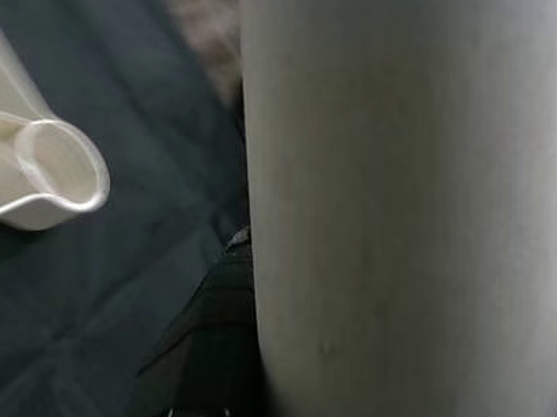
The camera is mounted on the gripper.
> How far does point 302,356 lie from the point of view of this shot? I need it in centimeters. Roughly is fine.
About 6 cm
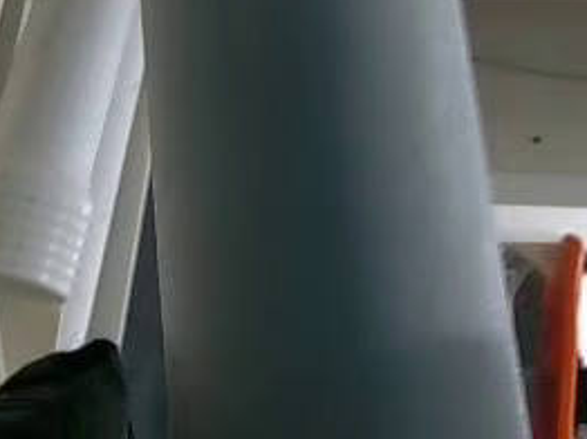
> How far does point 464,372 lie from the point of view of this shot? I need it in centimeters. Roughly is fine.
About 9 cm
